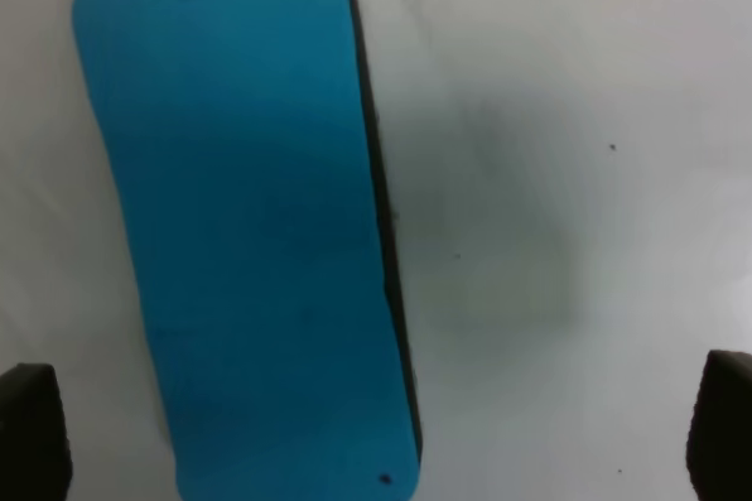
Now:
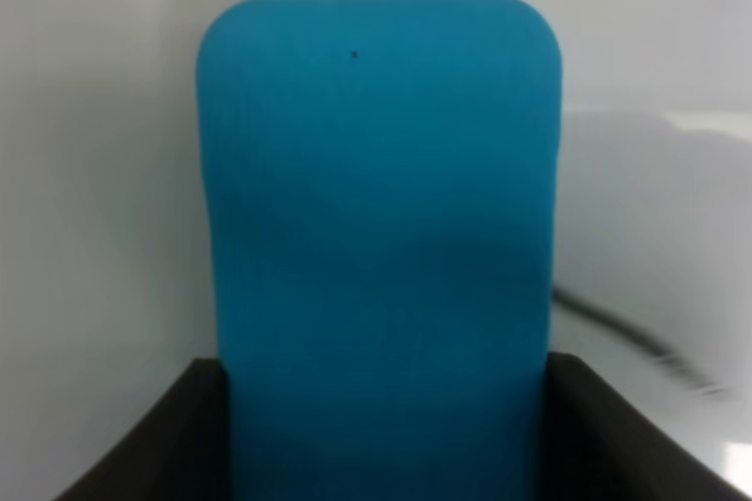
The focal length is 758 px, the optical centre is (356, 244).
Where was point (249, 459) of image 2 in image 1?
out of view
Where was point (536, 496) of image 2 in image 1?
out of view
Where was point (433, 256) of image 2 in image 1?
out of view
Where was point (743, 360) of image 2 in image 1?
out of view
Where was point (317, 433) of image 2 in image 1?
out of view
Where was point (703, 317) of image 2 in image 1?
out of view
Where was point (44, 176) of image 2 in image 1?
out of view
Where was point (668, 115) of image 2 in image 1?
out of view
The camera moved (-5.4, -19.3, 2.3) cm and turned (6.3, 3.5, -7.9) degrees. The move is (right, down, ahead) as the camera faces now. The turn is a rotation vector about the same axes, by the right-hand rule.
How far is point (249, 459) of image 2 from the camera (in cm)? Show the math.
Same point in image 1: out of view, so can't triangulate
Depth by eye ≈ 12.2 cm
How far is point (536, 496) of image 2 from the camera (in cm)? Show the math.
Same point in image 1: out of view, so can't triangulate
Depth by eye ≈ 12.3 cm
